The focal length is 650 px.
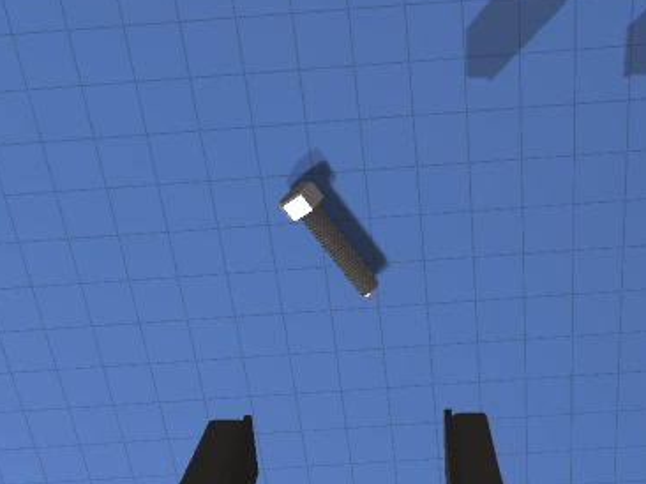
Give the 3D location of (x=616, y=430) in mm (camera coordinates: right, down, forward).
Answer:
(86, 55, 186)

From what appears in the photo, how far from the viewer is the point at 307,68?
0.153 metres

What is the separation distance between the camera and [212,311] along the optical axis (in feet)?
0.607

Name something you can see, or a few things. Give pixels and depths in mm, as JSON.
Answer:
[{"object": "bolt", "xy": [329, 235], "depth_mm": 164}]

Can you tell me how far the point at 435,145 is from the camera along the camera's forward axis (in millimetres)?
157

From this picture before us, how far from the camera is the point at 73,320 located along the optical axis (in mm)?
191

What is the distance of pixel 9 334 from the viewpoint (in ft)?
0.642

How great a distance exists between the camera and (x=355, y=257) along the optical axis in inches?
6.56

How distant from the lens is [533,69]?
0.478 feet

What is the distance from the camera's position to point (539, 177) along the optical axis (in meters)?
0.157
